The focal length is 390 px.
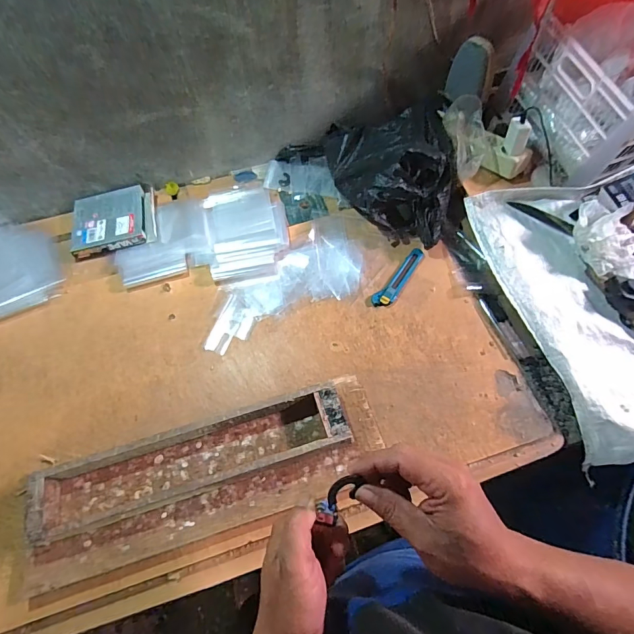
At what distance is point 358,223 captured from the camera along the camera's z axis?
2.544ft

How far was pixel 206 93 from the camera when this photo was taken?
680 mm

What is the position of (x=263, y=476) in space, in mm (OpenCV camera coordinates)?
(-75, 222, 544)

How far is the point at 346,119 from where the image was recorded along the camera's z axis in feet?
2.647

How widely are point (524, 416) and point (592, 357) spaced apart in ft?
0.447

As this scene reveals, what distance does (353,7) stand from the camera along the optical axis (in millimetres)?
627

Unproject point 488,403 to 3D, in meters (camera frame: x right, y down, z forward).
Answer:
(0.259, 0.131, 0.590)

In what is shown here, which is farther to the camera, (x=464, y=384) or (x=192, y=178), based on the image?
(x=192, y=178)

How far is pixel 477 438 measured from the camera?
0.568 metres

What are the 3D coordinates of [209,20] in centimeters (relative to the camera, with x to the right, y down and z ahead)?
(-16.2, -44.6, 58.9)

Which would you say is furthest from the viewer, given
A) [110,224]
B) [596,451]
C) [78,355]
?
[110,224]

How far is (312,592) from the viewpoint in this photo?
0.968 feet

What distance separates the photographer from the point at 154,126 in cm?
71.7

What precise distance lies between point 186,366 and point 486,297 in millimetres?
540

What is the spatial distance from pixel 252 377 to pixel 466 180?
0.540 meters

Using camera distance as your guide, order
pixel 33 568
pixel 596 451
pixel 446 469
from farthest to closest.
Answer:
pixel 596 451, pixel 33 568, pixel 446 469

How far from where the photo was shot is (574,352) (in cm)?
58.5

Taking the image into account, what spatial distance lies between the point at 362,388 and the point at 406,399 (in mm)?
69

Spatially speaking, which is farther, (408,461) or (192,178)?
(192,178)

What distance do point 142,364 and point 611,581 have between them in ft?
2.085

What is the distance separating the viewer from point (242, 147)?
2.634 ft

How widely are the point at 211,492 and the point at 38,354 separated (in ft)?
1.306
